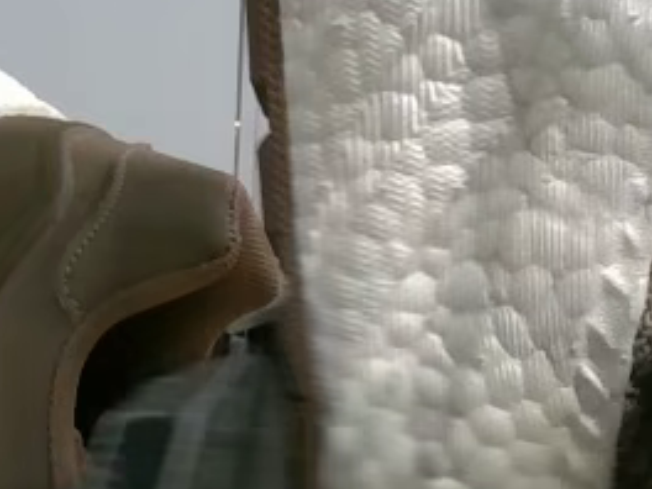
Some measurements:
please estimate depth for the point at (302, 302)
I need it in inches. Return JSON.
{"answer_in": 4}

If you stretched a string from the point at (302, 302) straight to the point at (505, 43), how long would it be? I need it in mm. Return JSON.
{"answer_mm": 29}

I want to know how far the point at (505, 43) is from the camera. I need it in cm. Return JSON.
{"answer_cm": 9}

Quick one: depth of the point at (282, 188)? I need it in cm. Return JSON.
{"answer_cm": 9}

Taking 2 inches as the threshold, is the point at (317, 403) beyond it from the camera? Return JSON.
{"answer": true}

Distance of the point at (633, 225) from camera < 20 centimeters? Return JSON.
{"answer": true}

